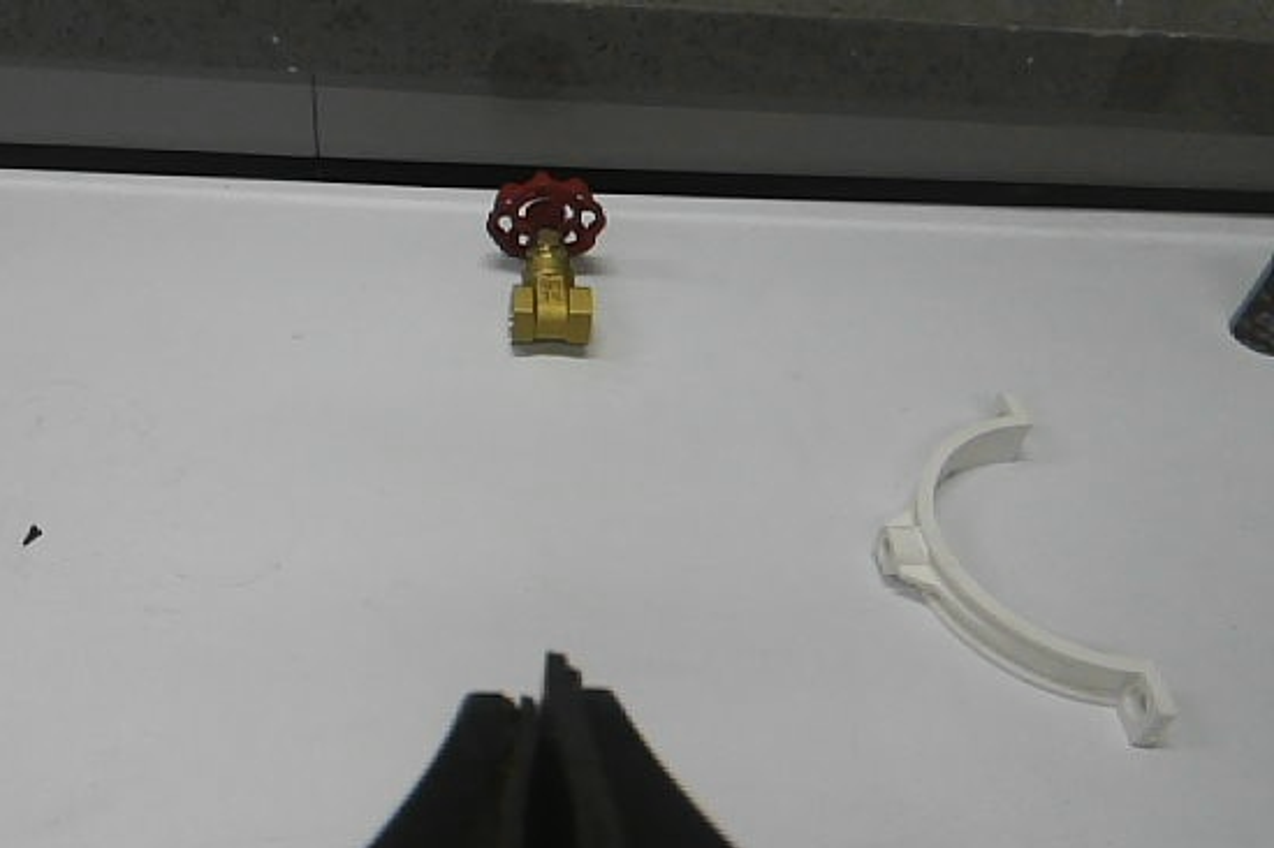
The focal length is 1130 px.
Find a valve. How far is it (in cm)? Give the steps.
Position in the image: (545, 221)
Endpoints: (542, 340), (548, 173)
Size in pixels = sqrt((548 - 542)**2 + (340 - 173)**2) = 167 px
Real size ~ 7.4 cm
Distance = focal length * real size / size in pixels = 1130 * 7.4 / 167 = 50.1 cm
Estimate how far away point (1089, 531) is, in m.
0.436
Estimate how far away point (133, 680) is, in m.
0.363
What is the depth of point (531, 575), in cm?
40.3
